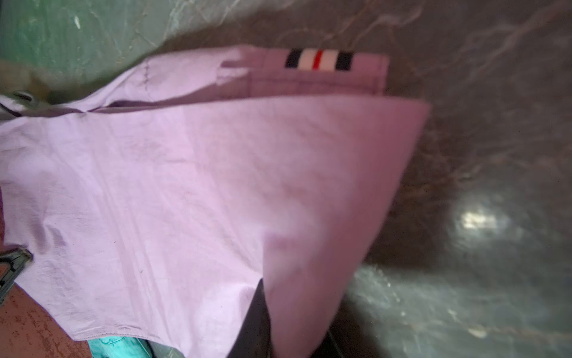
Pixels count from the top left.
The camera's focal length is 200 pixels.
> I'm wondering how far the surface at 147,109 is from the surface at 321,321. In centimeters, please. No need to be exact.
14 cm.
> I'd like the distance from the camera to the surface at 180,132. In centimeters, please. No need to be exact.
11 cm.
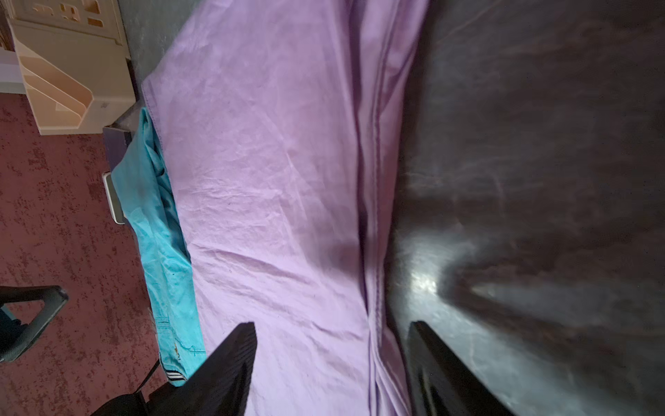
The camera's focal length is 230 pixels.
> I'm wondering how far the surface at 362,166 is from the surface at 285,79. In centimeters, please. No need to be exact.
5 cm.
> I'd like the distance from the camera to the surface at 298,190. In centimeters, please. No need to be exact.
12 cm.
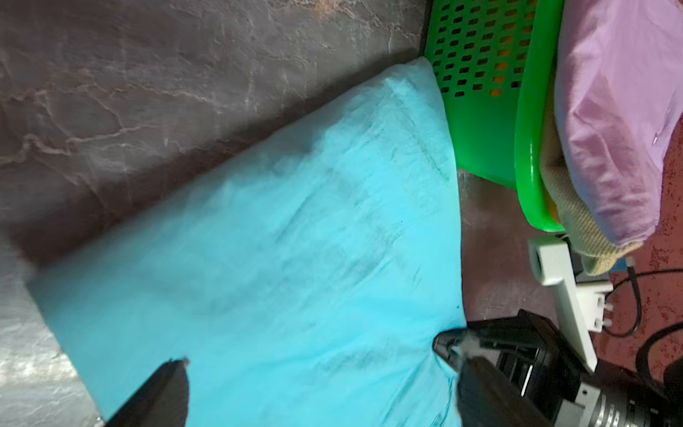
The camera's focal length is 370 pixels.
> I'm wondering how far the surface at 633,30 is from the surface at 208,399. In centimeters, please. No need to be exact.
45 cm.
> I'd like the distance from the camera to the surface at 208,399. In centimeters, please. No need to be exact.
17 cm.
